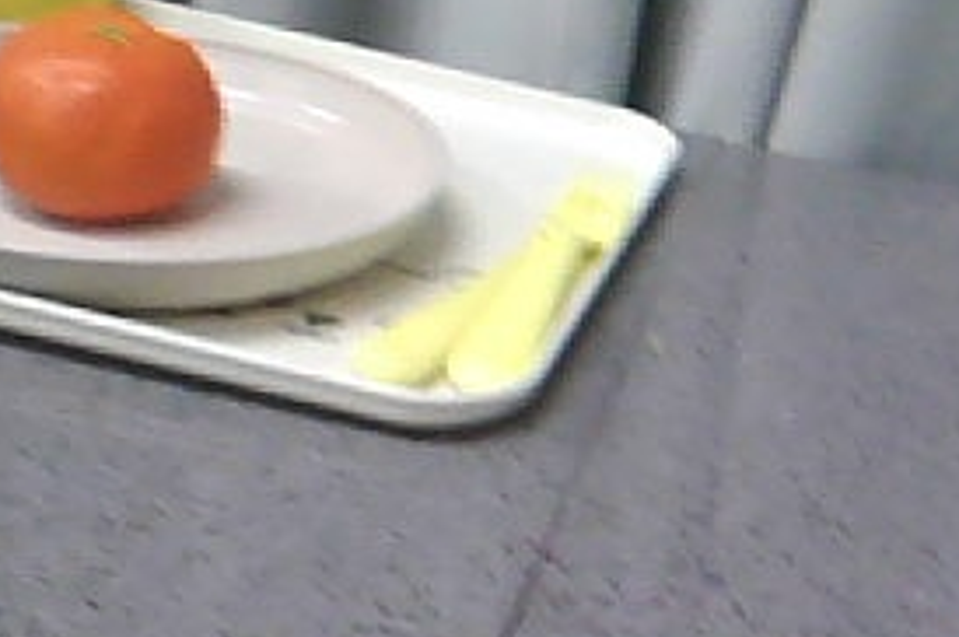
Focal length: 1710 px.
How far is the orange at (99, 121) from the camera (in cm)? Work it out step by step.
Real span ≈ 6.7 cm
Edge pixels: (99, 5), (99, 222)
Span in pixels = 222 - 5 = 217 px
Distance = focal length · real span / span in pixels = 1710 · 6.7 / 217 = 52.8 cm
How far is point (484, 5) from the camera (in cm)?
69.8
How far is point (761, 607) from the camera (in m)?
0.40
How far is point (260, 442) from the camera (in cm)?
43.8
